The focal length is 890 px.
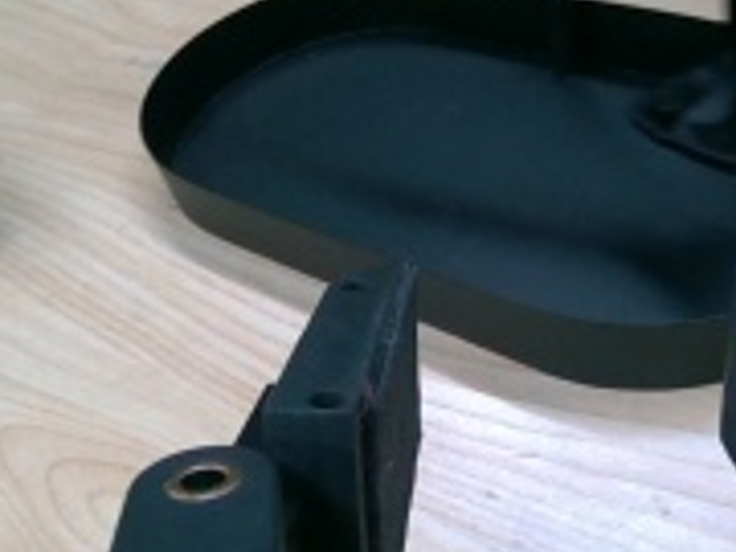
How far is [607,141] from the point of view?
1.094 feet

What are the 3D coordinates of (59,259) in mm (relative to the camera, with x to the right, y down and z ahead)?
(-119, -6, 371)

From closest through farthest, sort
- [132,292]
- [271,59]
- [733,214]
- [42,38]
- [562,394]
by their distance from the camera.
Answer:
[562,394]
[733,214]
[132,292]
[271,59]
[42,38]

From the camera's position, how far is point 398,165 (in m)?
0.355

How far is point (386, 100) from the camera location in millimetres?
389

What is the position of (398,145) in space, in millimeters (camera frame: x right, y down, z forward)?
(14, -53, 365)

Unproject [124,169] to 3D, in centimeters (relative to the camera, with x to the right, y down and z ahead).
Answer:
(-10.3, -4.6, 40.6)

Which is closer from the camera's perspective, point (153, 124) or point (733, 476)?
point (733, 476)

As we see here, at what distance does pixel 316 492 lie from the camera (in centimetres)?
7.6

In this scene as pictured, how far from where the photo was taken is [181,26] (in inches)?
19.38

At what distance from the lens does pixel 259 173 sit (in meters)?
0.375

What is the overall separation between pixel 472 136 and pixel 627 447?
158mm

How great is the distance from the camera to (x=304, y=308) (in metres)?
0.314

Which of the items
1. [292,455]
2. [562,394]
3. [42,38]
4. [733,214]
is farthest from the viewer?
[42,38]

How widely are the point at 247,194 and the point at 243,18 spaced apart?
101mm

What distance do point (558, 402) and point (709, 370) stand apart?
0.148 feet

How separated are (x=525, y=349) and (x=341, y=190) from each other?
118 millimetres

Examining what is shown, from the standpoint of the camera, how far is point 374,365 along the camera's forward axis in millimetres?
83

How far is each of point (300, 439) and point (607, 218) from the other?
248 mm

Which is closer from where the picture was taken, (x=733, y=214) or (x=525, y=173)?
(x=733, y=214)

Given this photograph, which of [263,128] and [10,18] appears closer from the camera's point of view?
[263,128]

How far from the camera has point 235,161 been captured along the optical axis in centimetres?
38.6

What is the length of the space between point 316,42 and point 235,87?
0.150 feet
